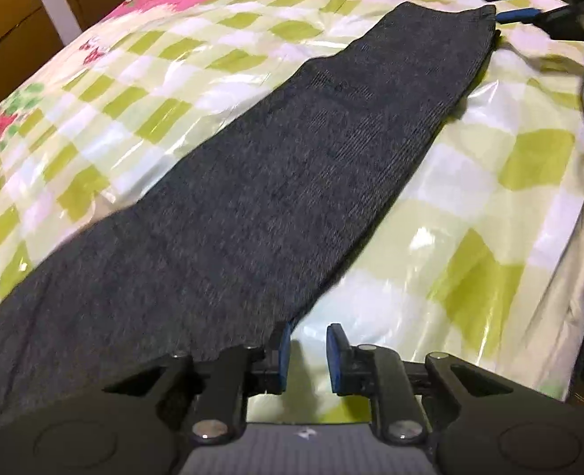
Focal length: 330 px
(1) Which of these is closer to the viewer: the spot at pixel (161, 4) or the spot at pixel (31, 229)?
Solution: The spot at pixel (31, 229) is nearer.
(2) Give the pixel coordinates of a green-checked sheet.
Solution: (474, 220)
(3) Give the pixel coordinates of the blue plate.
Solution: This image doesn't seem to have a blue plate in it.
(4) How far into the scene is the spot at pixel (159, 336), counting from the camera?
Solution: It's roughly 17.9 cm from the lens.
